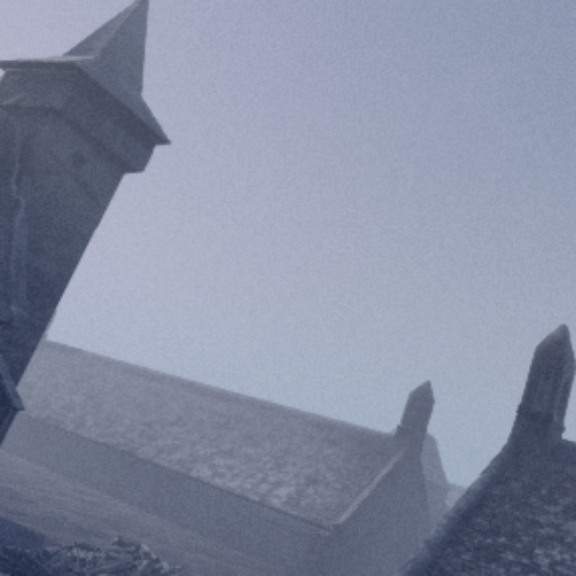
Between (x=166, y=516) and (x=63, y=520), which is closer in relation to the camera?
(x=63, y=520)

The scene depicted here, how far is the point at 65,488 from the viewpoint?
42861mm

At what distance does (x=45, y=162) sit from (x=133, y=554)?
1452 cm

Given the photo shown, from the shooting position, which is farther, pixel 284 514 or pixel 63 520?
pixel 284 514

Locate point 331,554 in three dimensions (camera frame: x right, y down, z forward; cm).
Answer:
(251, 1431, 3407)

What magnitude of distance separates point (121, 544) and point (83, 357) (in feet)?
118

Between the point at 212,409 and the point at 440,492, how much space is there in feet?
87.2

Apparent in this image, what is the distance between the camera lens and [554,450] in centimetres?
2023

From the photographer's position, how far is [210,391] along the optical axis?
172 ft

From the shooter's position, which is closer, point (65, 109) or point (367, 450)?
point (65, 109)

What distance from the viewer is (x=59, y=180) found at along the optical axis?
942 inches

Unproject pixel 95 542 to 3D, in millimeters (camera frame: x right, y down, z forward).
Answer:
(-7784, 10999, 29568)

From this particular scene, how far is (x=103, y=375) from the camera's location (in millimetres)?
58129

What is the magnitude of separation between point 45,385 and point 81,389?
11.4 feet

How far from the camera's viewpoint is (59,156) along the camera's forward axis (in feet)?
78.1

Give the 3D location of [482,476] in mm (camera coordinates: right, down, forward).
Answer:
(6204, 6049, 19426)

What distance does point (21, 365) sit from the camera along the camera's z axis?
23.8 metres

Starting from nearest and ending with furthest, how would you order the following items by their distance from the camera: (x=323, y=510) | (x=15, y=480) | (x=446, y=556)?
(x=446, y=556)
(x=323, y=510)
(x=15, y=480)

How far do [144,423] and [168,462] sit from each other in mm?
6058

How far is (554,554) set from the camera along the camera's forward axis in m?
16.1

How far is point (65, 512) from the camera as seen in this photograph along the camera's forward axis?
114 ft

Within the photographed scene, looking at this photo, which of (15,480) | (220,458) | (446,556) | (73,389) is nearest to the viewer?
(446,556)

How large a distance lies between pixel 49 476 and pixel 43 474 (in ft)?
1.42
